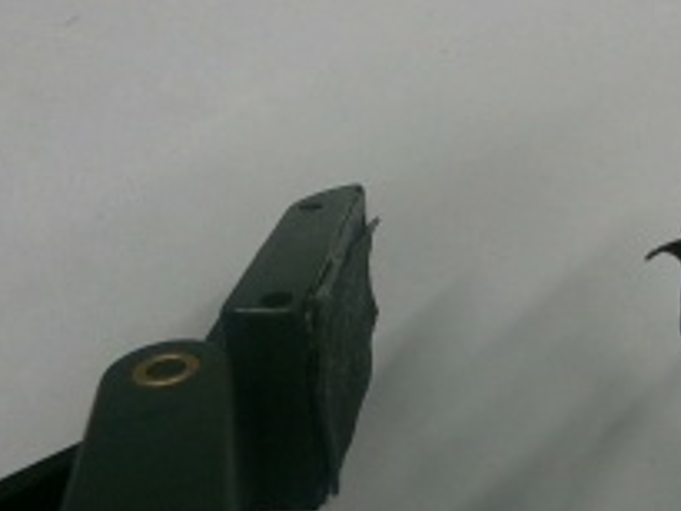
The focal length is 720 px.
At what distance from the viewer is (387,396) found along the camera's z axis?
112mm

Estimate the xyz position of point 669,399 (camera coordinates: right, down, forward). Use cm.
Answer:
(5.3, 2.3, 10.8)

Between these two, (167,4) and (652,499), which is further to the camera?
(167,4)

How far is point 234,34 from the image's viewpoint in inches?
5.86

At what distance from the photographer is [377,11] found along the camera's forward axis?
151 mm

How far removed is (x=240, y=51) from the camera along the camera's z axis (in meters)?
0.147

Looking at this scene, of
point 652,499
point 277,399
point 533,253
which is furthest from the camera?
point 533,253

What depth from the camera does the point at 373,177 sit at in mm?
132

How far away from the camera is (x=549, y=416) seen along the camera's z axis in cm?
10.8

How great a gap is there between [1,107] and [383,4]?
0.074 metres

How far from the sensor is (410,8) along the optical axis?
0.497 feet

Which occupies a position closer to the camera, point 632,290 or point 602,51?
point 632,290

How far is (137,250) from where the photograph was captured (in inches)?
4.98

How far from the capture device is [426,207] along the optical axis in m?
0.128

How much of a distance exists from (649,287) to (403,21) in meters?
0.075

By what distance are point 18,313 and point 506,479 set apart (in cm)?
7.9

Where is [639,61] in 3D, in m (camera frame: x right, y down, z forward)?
(0.062, -0.041, 0.142)

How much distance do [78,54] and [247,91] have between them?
0.107 ft

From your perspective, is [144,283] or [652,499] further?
[144,283]

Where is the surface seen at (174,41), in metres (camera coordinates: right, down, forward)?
(-0.031, -0.042, 0.148)

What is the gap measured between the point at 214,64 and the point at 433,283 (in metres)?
0.062

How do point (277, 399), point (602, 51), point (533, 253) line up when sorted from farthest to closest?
point (602, 51), point (533, 253), point (277, 399)
